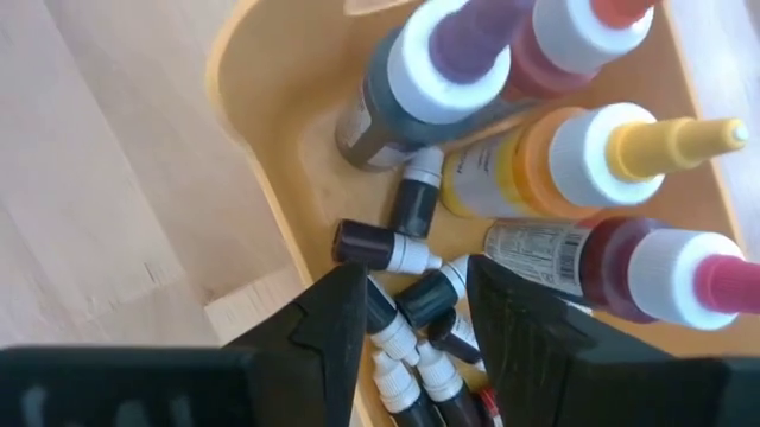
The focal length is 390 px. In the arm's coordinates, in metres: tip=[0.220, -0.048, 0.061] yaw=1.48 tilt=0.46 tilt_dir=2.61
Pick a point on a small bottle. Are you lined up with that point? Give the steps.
Small bottle: pixel (365, 243)
Going straight down, the gripper lands at: (375, 262)
Gap right in the picture ~ -0.005 m
Gap up in the picture ~ 0.008 m
Picture right, in the arm's axes = (cos(yaw), sin(yaw)) = (cos(1.48), sin(1.48)) = (0.091, 0.996)
Picture up, in the arm's axes = (-sin(yaw), cos(yaw)) = (-0.996, 0.091)
Move = gap right * picture right + gap up * picture up = -0.005 * (0.091, 0.996) + 0.008 * (-0.996, 0.091) = (-0.008, -0.004) m
New position = tip + move = (0.220, -0.048) + (-0.008, -0.004) = (0.212, -0.052) m
Distance to move = sqrt((-0.008)**2 + (-0.004)**2) = 0.009 m
Lined up (within 0.02 m)? 0.009 < 0.02, so yes
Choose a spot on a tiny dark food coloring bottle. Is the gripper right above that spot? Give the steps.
Tiny dark food coloring bottle: pixel (416, 201)
Going straight down, the gripper lands at: (375, 262)
Gap right in the picture ~ 0.020 m
Gap up in the picture ~ 0.027 m
Picture right, in the arm's axes = (cos(yaw), sin(yaw)) = (cos(1.48), sin(1.48)) = (0.091, 0.996)
Picture up, in the arm's axes = (-sin(yaw), cos(yaw)) = (-0.996, 0.091)
Move = gap right * picture right + gap up * picture up = 0.020 * (0.091, 0.996) + 0.027 * (-0.996, 0.091) = (-0.025, 0.022) m
New position = tip + move = (0.220, -0.048) + (-0.025, 0.022) = (0.195, -0.026) m
Distance to move = sqrt((-0.025)**2 + 0.022**2) = 0.033 m
Lined up (within 0.02 m)? 0.033 >= 0.02, so no
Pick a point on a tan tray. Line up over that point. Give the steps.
Tan tray: pixel (293, 48)
Going straight down, the gripper lands at: (375, 262)
Gap right in the picture ~ -0.036 m
Gap up in the picture ~ 0.072 m
Picture right, in the arm's axes = (cos(yaw), sin(yaw)) = (cos(1.48), sin(1.48)) = (0.091, 0.996)
Picture up, in the arm's axes = (-sin(yaw), cos(yaw)) = (-0.996, 0.091)
Move = gap right * picture right + gap up * picture up = -0.036 * (0.091, 0.996) + 0.072 * (-0.996, 0.091) = (-0.075, -0.029) m
New position = tip + move = (0.220, -0.048) + (-0.075, -0.029) = (0.145, -0.077) m
Distance to move = sqrt((-0.075)**2 + (-0.029)**2) = 0.080 m
Already lined up (within 0.02 m)? 0.080 >= 0.02, so no
